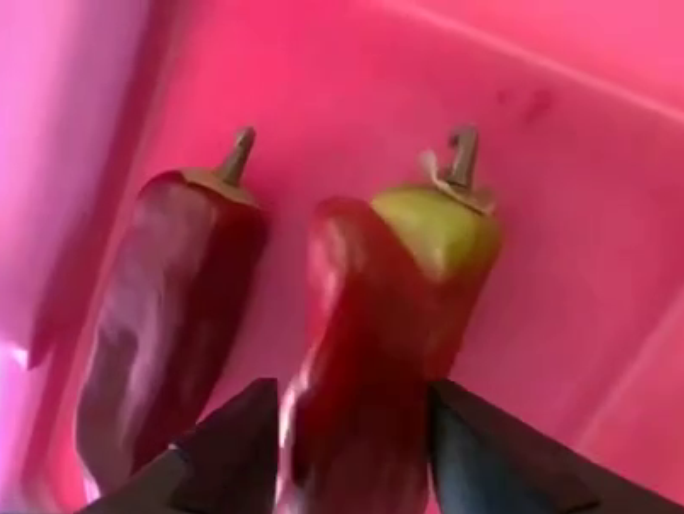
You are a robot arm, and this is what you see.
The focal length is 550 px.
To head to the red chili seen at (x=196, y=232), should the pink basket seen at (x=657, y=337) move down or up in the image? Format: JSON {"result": "up"}
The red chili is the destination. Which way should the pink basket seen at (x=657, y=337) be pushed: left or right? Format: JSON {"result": "left"}
